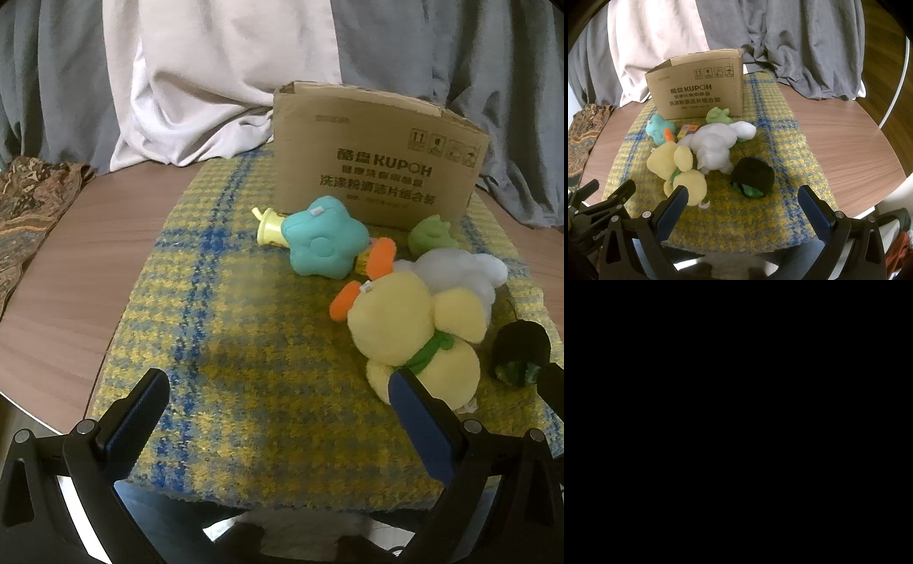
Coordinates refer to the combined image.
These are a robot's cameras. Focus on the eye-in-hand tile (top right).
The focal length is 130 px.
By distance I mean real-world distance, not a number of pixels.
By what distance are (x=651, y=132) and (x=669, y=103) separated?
0.310ft

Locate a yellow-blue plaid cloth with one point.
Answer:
(783,151)

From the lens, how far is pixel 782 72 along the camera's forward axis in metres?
0.47

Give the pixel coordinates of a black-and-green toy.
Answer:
[752,178]

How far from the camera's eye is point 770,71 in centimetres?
52.9

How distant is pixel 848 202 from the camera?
0.18 metres

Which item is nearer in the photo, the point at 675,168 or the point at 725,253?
the point at 725,253

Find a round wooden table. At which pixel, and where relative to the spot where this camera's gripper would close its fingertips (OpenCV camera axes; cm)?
(848,137), offset (29.5, -6.3, 15.1)

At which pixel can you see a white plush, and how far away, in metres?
[717, 142], 0.194 metres

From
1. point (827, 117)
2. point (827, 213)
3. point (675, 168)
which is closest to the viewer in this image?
point (827, 213)

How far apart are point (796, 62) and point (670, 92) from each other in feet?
1.55

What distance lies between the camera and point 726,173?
21.4 cm

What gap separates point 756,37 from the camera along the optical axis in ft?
1.25

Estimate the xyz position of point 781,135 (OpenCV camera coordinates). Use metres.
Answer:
(0.086, -0.025, 0.276)

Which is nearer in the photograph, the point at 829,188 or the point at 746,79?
the point at 829,188

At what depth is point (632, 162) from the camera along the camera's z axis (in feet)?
0.80

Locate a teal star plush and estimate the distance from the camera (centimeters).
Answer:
(660, 130), 23.2 centimeters

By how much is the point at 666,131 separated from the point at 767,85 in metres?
0.38

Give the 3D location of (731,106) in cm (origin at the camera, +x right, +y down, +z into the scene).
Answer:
(-2.3, -9.5, 29.6)

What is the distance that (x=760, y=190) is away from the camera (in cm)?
16.1

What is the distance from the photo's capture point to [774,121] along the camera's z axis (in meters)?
0.31

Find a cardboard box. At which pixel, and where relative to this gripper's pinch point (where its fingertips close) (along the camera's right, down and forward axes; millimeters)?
(697, 88), offset (-96, -165, 128)

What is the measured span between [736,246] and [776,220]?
0.07 meters
